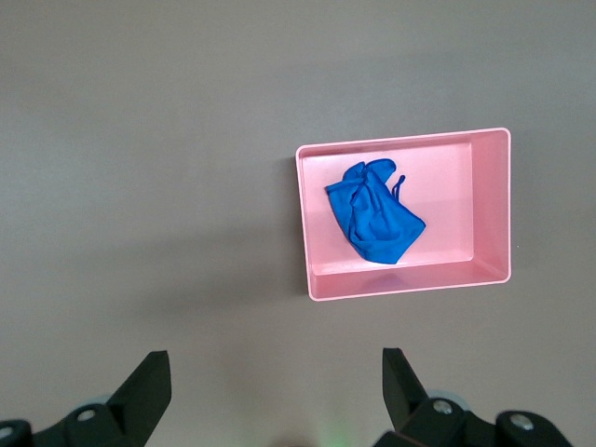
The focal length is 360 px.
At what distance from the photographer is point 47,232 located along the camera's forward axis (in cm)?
64.6

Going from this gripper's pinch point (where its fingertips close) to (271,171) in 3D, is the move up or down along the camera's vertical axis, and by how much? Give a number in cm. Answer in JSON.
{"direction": "up", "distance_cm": 15.3}

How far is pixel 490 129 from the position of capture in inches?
20.98

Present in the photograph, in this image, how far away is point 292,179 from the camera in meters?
0.637

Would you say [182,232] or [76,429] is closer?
[76,429]

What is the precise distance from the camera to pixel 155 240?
65.1 cm

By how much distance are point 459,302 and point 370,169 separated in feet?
1.007

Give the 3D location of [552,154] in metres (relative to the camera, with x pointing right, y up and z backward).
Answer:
(0.450, 0.126, -0.635)

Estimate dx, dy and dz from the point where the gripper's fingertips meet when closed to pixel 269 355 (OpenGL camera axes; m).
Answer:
(-0.048, -0.190, -0.526)

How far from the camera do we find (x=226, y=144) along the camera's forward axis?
0.626 metres

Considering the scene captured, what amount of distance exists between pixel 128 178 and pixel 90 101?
14.3 centimetres

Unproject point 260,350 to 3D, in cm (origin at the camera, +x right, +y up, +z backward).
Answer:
(-7.6, -24.0, -68.8)

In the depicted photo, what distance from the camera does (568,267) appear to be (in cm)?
66.9

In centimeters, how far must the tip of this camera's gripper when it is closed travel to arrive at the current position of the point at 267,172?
49.7

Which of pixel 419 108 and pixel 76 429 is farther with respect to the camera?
pixel 419 108

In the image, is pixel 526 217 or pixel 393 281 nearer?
pixel 393 281

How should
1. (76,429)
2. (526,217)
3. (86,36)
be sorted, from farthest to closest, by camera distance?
(526,217) > (86,36) > (76,429)

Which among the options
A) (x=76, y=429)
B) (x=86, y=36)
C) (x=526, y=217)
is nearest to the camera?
(x=76, y=429)

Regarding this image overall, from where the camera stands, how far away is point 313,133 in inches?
24.62

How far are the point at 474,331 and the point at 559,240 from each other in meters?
0.228

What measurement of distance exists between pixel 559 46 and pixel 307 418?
81.7 cm

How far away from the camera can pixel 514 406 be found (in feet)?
2.343

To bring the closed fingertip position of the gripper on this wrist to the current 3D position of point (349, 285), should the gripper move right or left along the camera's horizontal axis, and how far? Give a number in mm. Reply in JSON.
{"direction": "right", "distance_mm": 96}

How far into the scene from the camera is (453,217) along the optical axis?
2.135 ft

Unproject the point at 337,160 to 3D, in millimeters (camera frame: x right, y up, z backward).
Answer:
(66, 113, -632)

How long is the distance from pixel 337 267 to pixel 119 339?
0.435 meters

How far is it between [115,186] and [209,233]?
0.183 meters
